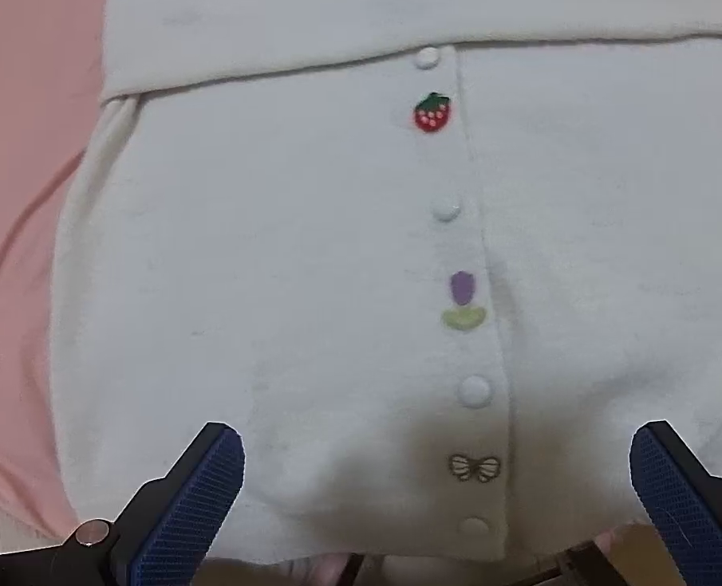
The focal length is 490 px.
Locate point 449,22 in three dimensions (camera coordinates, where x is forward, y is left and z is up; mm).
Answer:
(246, -46, 154)

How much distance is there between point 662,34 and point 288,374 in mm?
285

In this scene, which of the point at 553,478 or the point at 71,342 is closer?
the point at 553,478

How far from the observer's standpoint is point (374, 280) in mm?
229

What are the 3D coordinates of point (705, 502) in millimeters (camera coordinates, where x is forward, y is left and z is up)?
(67, -61, -39)

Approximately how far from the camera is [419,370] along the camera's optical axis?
0.22 meters

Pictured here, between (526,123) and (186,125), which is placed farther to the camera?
(186,125)

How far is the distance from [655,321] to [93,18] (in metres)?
0.45

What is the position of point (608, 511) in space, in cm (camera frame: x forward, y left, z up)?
(21.2, -12.4, -11.5)

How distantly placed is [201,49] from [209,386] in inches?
8.06

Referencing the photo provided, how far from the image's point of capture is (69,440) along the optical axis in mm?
242

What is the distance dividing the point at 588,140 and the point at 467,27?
95 mm

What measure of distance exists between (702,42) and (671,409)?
221mm

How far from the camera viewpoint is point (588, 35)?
0.23 m

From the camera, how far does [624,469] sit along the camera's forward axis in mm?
206

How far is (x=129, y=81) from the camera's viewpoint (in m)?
0.28

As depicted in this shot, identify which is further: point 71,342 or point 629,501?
point 71,342

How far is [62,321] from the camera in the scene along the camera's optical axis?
25.3 centimetres

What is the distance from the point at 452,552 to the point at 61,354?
0.807ft

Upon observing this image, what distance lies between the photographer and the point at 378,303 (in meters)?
0.23

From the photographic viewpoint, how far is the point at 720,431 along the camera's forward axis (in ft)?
0.64
